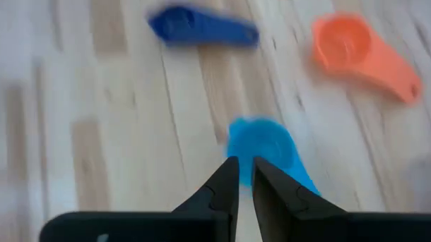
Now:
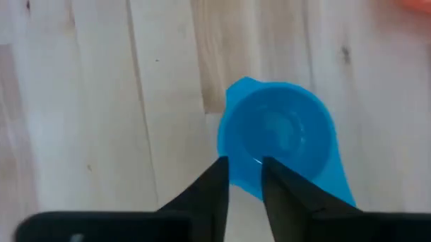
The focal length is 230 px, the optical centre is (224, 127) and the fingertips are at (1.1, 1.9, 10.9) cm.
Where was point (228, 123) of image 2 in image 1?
[233, 147]
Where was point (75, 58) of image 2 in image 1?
[135, 120]
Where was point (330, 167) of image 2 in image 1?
[295, 168]
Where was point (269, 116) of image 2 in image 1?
[257, 141]
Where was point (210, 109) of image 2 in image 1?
[220, 142]
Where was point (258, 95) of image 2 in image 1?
[248, 128]
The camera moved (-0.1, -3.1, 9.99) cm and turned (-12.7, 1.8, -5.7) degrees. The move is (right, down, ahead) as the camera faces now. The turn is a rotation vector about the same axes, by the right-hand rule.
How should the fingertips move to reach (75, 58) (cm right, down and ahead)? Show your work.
Match in image 1: (135, 120)
Lens distortion: small
With the camera's turn undone = (135, 120) rotated by (12.7, -1.8, 5.7) degrees = (127, 58)
Shift in x = 127 - 75 = 52 px
Pixels from centre = 127 - 224 = -97 px
Depth = (focal length * move right - pixels from centre * move ahead) / shift = (230 * (-0.1) - (-97) * 9.99) / 52 = (-23 - (-969.03)) / 52 = 946.03 / 52 = 18.2 cm
Right of the camera: about -12.0 cm
Down from the camera: about -5.5 cm
From the fingertips = (right, down, depth) - fingertips = (-12.0, -5.5, 18.2) - (1.1, 1.9, 10.9) = (-13.1, -7.4, 7.3) cm
Would closing now pinch that exact spot? no
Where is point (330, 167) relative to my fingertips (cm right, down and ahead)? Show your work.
Match in image 1: (295, 168)
Lens distortion: small
With the camera's turn undone = (295, 168) rotated by (12.7, -1.8, 5.7) degrees = (284, 123)
Shift in x = 284 - 330 = -46 px
Pixels from centre = 284 - 224 = 60 px
Depth = (focal length * move right - pixels from centre * move ahead) / shift = (230 * (-0.1) - 60 * 9.99) / (-46) = (-23 - 599.4) / (-46) = -622.4 / (-46) = 13.5 cm
Right of the camera = (x - centre x) * depth / focal length = (330 - 224) * 13.5 / 230 = 6.2 cm
Down from the camera = (y - centre y) * depth / focal length = (167 - 127) * 13.5 / 230 = 2.3 cm
From the fingertips = (right, down, depth) - fingertips = (6.2, 2.3, 13.5) - (1.1, 1.9, 10.9) = (5.1, 0.4, 2.6) cm
Would closing now pinch that exact spot? no
